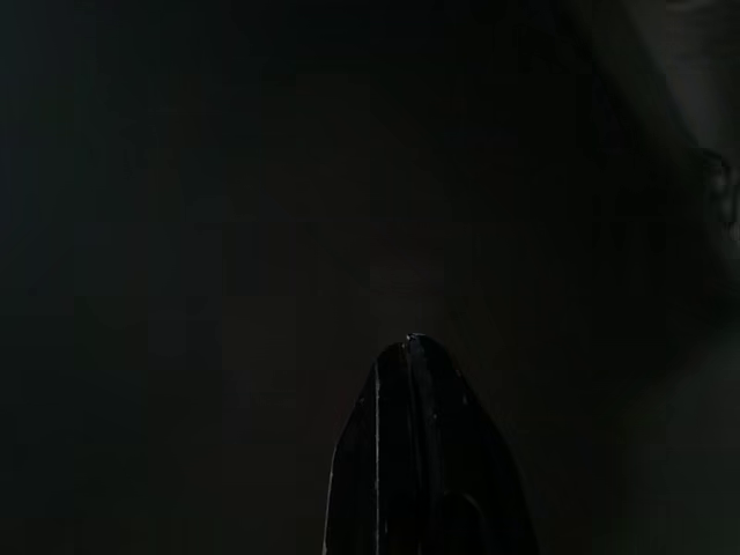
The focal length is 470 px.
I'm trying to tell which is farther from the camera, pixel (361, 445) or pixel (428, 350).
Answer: Pixel (428, 350).
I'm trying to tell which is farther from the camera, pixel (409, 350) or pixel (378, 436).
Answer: Pixel (409, 350).
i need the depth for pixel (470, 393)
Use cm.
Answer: About 8.9 centimetres.
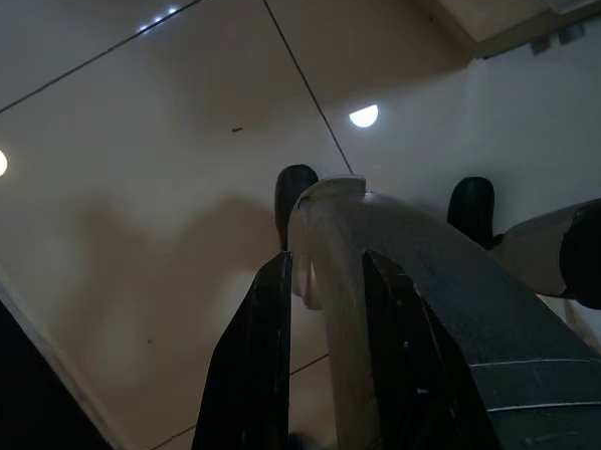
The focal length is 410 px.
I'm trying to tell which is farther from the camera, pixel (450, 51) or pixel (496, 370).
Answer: Pixel (450, 51).
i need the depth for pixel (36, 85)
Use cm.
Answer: About 56.4 centimetres.
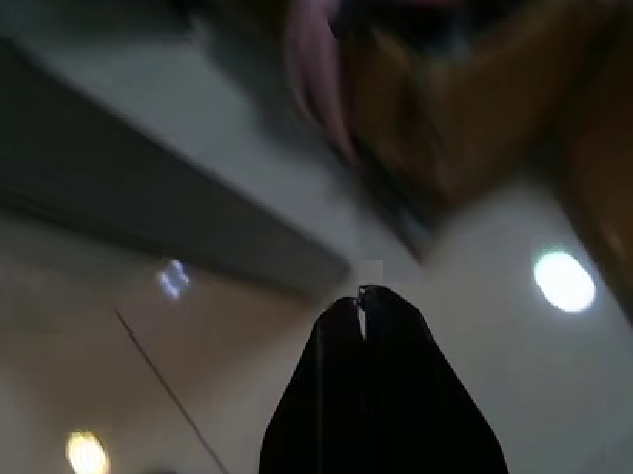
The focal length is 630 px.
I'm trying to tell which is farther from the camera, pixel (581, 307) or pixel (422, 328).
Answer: Pixel (581, 307).
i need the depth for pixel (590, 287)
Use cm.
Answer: About 72.9 centimetres.
